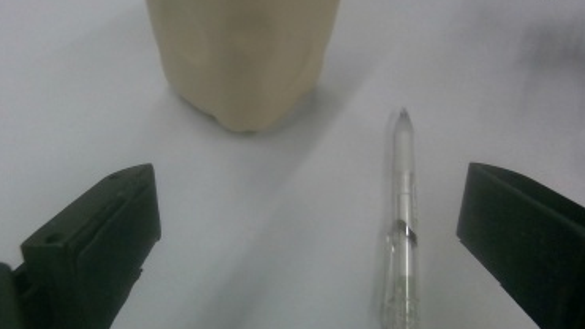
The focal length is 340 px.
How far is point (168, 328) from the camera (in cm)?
14.7
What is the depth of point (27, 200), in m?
0.17
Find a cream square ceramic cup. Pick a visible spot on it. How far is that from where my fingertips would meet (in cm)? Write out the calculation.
Where the fingertips would meet: at (304, 179), depth: about 11.4 cm
Cream square ceramic cup: at (244, 18), depth: about 13.5 cm
Forward = object depth - fingertip depth = 13.5 - 11.4 = 2.1 cm
Right of the fingertips: about -2.2 cm
Down from the fingertips: about -6.2 cm
Straight-line distance = sqrt(forward^2 + right^2 + down^2) = sqrt(2.1^2 + (-2.2)^2 + (-6.2)^2) = 6.9 cm
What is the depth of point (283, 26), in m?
0.15
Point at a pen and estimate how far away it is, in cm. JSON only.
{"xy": [399, 301], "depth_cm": 16.2}
